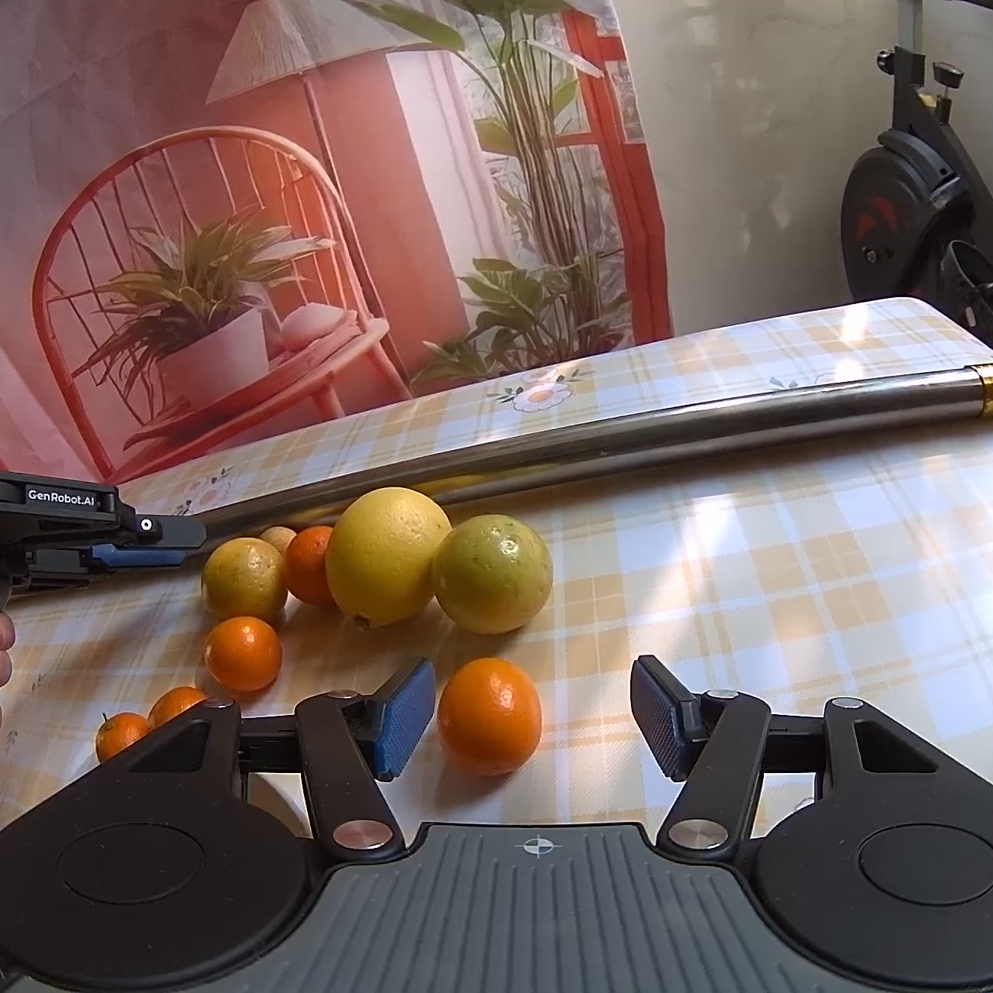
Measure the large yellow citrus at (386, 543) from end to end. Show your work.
Physical size ≈ 6.0 cm
Edge pixels: (365, 625), (402, 488)
Size in pixels = √((402 − 365)² + (625 − 488)²) = 142 px
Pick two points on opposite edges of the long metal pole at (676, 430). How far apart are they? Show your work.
Physical size ≈ 2.6 cm
Edge pixels: (673, 407), (682, 461)
Size in pixels = √((682 − 673)² + (461 − 407)²) = 55 px
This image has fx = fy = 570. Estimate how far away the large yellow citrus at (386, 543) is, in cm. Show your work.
Distance = focal length × physical size ÷ size in pixels = 570 × 6.0 ÷ 142 = 24.1 cm
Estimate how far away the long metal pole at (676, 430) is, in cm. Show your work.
Distance = focal length × physical size ÷ size in pixels = 570 × 2.6 ÷ 55 = 26.9 cm
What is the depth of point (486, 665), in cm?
18.8
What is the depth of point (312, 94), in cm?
47.5
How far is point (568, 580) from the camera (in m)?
0.247
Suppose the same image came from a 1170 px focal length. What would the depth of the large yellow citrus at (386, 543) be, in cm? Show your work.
Distance = focal length × physical size ÷ size in pixels = 1170 × 6.0 ÷ 142 = 49.4 cm
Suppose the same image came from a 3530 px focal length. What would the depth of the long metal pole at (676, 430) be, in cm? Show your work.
Distance = focal length × physical size ÷ size in pixels = 3530 × 2.6 ÷ 55 = 166.9 cm
